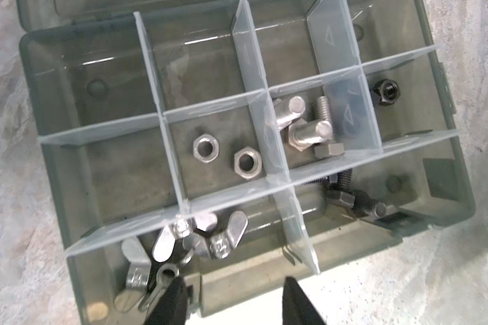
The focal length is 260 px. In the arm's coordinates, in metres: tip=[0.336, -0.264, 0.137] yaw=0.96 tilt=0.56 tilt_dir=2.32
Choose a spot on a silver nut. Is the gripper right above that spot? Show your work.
Silver nut: pixel (248, 159)
Where the gripper would land: (212, 219)
Gap right in the image ≈ 0.032 m
Gap up in the image ≈ 0.045 m
Image right, in the arm's axes = (cos(yaw), sin(yaw)) = (cos(0.96), sin(0.96)) = (0.574, 0.819)
Image up, in the arm's axes = (-sin(yaw), cos(yaw)) = (-0.819, 0.574)
Move = gap right * image right + gap up * image up = 0.032 * (0.574, 0.819) + 0.045 * (-0.819, 0.574) = (-0.018, 0.052) m
Target = tip + move = (0.336, -0.264) + (-0.018, 0.052) = (0.318, -0.212) m
Distance to move = sqrt((-0.018)^2 + 0.052^2) = 0.055 m
Lined up (within 0.02 m)? 0.055 >= 0.02, so no
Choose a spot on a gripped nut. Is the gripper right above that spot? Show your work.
Gripped nut: pixel (387, 90)
Where the gripper would land: (212, 219)
Gap right in the image ≈ 0.164 m
Gap up in the image ≈ 0.105 m
Image right, in the arm's axes = (cos(yaw), sin(yaw)) = (cos(0.96), sin(0.96)) = (0.574, 0.819)
Image up, in the arm's axes = (-sin(yaw), cos(yaw)) = (-0.819, 0.574)
Move = gap right * image right + gap up * image up = 0.164 * (0.574, 0.819) + 0.105 * (-0.819, 0.574) = (0.008, 0.195) m
Target = tip + move = (0.336, -0.264) + (0.008, 0.195) = (0.344, -0.069) m
Distance to move = sqrt(0.008^2 + 0.195^2) = 0.195 m
Lined up (within 0.02 m)? 0.195 >= 0.02, so no
